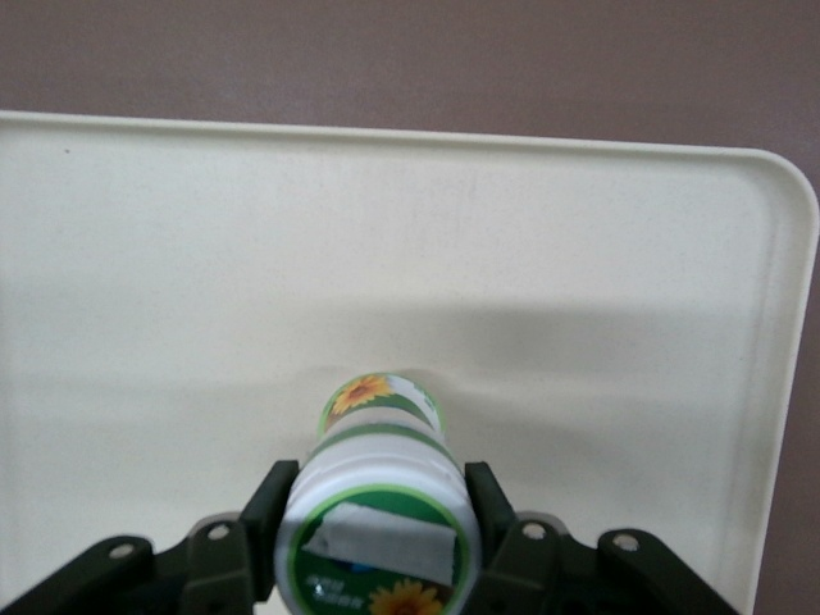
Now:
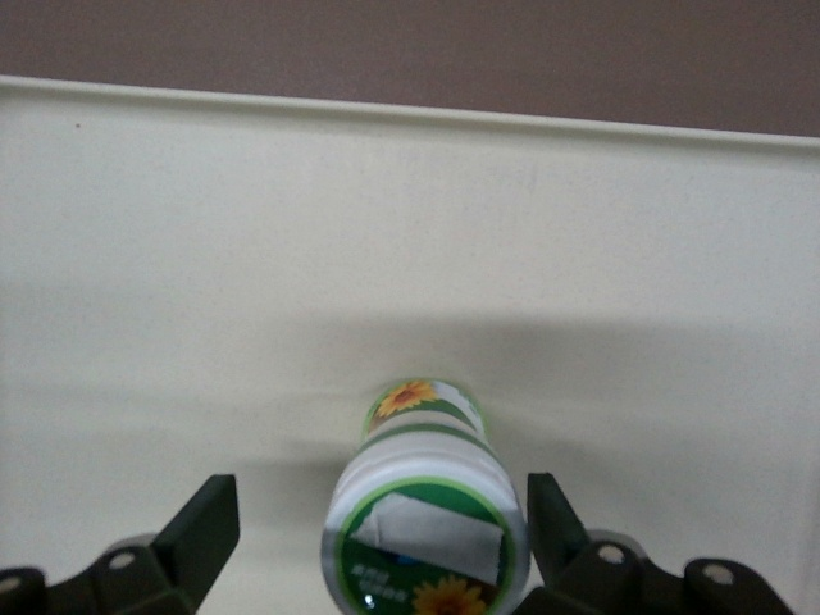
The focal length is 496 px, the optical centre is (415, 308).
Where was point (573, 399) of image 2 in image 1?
[516, 381]
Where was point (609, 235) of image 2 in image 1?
[542, 235]
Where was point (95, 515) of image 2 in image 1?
[98, 496]
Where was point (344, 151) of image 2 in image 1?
[304, 168]
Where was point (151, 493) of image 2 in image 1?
[147, 475]
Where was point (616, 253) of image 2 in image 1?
[549, 251]
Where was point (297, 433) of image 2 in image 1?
[274, 418]
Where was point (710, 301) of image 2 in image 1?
[634, 292]
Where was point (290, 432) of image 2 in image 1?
[267, 417]
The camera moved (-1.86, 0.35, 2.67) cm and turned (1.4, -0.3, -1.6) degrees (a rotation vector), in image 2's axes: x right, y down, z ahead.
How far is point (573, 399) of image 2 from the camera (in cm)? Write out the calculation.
In image 1: (516, 381)
Lens distortion: small
Corrected for the turn = (516, 381) rotated by (-1.4, 0.3, 1.6) degrees = (517, 396)
Parallax in x = 517 - 573 = -56 px
Pixels from centre = 517 - 415 = 102 px
Depth = (focal length * move right - pixels from centre * move ahead) / parallax = (496 * (-1.86) - 102 * 2.67) / (-56) = (-922.56 - 272.34) / (-56) = -1194.9 / (-56) = 21.3 cm
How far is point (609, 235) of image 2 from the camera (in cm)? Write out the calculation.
In image 1: (542, 235)
Lens distortion: small
Corrected for the turn = (542, 235) rotated by (-1.4, 0.3, 1.6) degrees = (546, 251)
Parallax in x = 546 - 609 = -63 px
Pixels from centre = 546 - 415 = 131 px
Depth = (focal length * move right - pixels from centre * move ahead) / parallax = (496 * (-1.86) - 131 * 2.67) / (-63) = (-922.56 - 349.77) / (-63) = -1272.33 / (-63) = 20.2 cm
